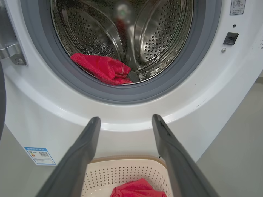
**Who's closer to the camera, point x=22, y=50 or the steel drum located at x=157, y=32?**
Point x=22, y=50

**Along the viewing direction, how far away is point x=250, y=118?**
About 735 mm

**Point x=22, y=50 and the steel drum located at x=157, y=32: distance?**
About 424 mm

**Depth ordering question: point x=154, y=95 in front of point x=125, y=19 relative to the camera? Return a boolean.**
True

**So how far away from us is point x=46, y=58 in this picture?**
About 236 mm

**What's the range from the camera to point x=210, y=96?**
About 297 mm

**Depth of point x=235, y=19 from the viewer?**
About 214 mm

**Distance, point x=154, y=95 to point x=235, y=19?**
About 196 mm

